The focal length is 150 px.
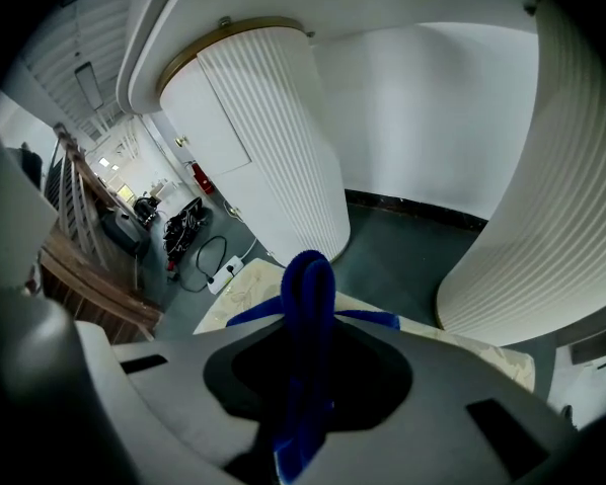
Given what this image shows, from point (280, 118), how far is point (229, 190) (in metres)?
0.208

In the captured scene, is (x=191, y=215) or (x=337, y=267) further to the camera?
(x=191, y=215)

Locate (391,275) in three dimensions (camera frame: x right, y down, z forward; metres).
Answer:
(0.326, 0.126, 0.508)

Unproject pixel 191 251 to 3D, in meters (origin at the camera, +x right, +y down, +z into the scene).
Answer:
(-0.860, 0.075, 1.031)

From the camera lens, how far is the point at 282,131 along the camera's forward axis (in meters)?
0.248

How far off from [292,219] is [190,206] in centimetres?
148.0

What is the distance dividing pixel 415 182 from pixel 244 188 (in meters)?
0.625

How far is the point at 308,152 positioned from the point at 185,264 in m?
1.137

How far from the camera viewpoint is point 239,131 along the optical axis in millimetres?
225

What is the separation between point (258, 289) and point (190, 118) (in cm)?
33.4

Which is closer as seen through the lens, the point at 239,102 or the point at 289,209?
the point at 239,102

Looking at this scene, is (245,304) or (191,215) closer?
(245,304)

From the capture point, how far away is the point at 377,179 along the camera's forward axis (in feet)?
1.976

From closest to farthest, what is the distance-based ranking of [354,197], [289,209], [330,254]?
[289,209]
[330,254]
[354,197]

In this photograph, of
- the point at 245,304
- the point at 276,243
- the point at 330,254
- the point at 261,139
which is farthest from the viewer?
the point at 330,254

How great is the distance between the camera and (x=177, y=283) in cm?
86.6

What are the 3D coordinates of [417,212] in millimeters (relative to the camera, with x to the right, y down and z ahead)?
(527, -138, 595)

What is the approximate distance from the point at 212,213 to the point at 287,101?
4.460 feet

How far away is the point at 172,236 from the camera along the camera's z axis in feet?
3.535

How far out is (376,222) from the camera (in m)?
0.670

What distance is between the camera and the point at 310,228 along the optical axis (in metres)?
0.446

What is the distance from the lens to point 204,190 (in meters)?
1.694

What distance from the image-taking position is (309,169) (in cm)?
32.8
